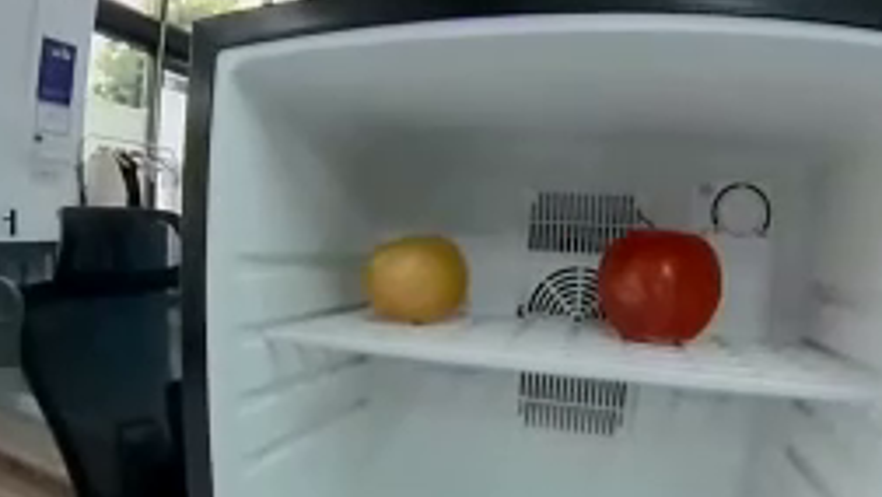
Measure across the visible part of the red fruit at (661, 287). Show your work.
Actual size ≈ 7.6 cm
Endpoints: (600, 287), (722, 287)
Size in pixels = 722 − 600 = 122 px
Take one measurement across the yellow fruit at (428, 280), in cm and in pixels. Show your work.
Actual size ≈ 6.7 cm
Endpoints: (365, 280), (467, 280)
Size in pixels = 467 − 365 = 102 px
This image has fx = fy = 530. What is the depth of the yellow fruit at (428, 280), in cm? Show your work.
Depth = focal length × actual size ÷ size in pixels = 530 × 6.7 ÷ 102 = 34.8 cm
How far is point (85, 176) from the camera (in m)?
3.500
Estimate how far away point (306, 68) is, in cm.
27.0
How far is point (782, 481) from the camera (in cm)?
33.8
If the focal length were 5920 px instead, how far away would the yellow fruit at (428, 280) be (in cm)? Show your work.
Depth = focal length × actual size ÷ size in pixels = 5920 × 6.7 ÷ 102 = 388.9 cm
